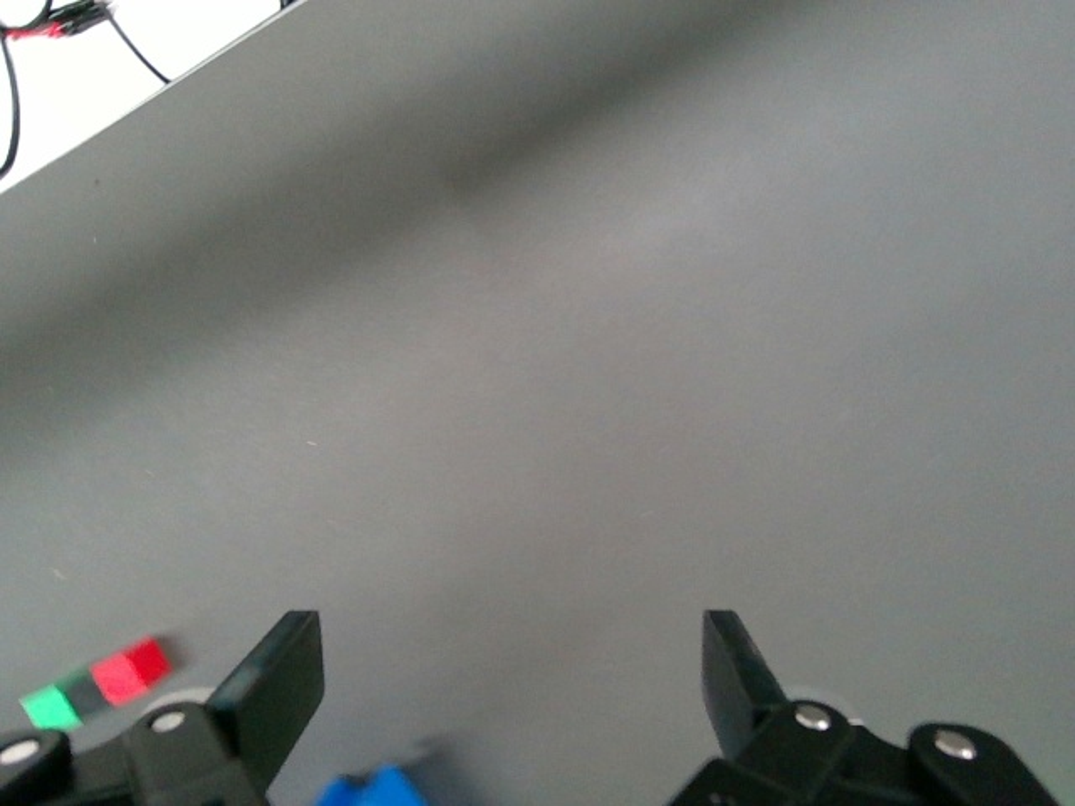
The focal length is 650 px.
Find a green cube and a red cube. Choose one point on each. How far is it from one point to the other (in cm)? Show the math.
Green cube: pixel (46, 706), depth ≈ 57.8 cm
Red cube: pixel (128, 672), depth ≈ 56.4 cm
Difference in the image plane ≈ 8.9 cm
Depth difference = 57.8 − 56.4 = 1.4 cm
Total distance = √(difference in the image plane² + depth difference²) = √(8.9² + 1.4²) = 9.0 cm
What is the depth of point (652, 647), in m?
0.573
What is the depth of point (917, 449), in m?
0.552
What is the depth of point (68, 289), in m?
0.542
